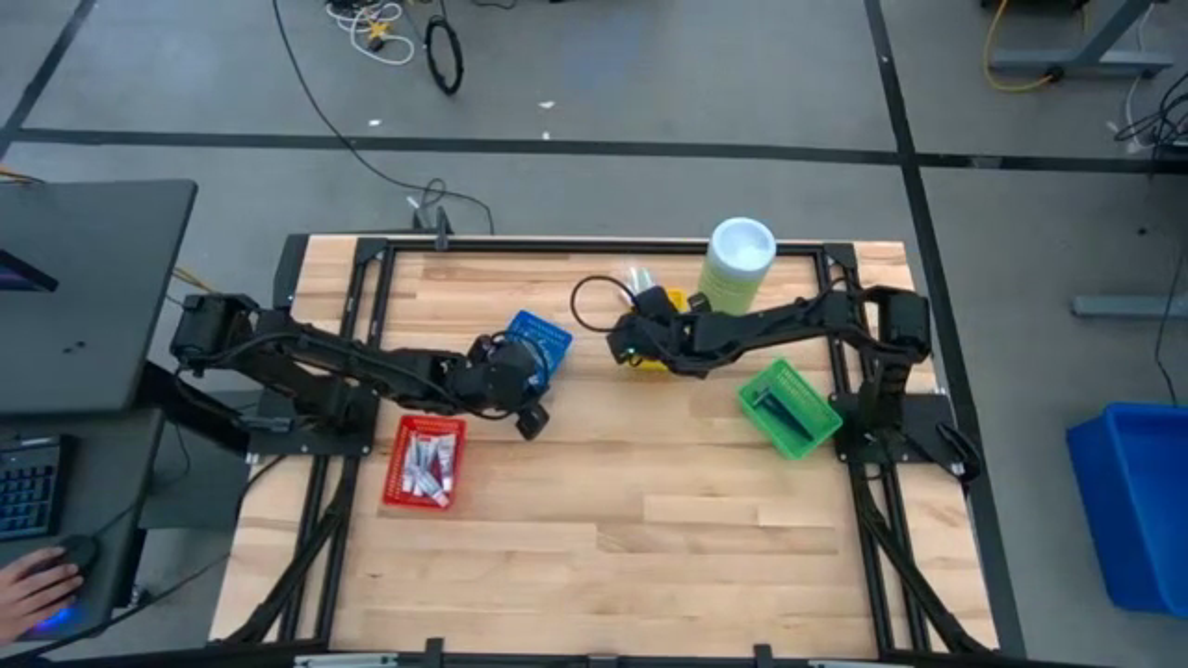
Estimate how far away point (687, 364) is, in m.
0.833
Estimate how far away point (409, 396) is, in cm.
76.9
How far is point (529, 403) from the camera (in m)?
0.881
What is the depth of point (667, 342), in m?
0.857
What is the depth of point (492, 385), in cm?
77.3
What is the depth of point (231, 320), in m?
0.706
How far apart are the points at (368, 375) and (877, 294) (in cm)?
64.0
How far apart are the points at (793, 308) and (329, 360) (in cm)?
57.6
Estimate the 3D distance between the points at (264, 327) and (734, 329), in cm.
58.2
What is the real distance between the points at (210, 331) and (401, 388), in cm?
22.4
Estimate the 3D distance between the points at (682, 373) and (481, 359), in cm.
31.3
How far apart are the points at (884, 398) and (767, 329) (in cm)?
24.4
